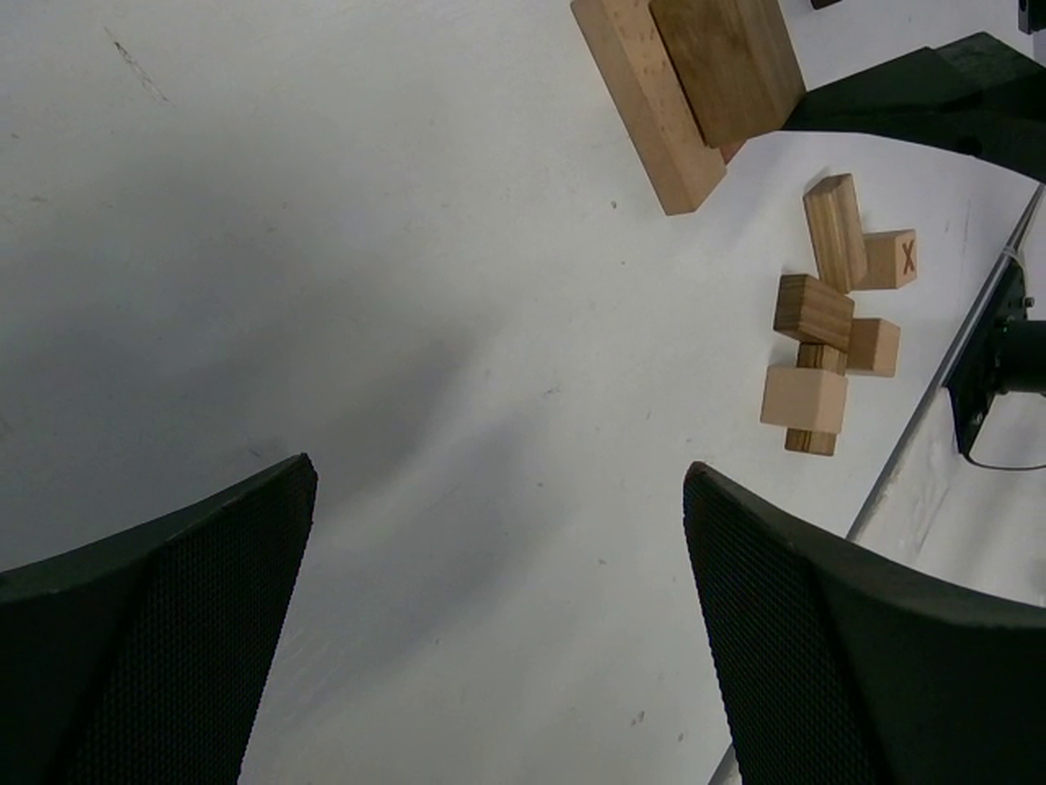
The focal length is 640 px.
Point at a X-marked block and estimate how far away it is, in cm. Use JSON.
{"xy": [896, 259], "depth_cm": 35.8}
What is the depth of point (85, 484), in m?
0.144
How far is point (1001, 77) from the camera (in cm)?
19.7
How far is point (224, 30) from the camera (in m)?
0.155
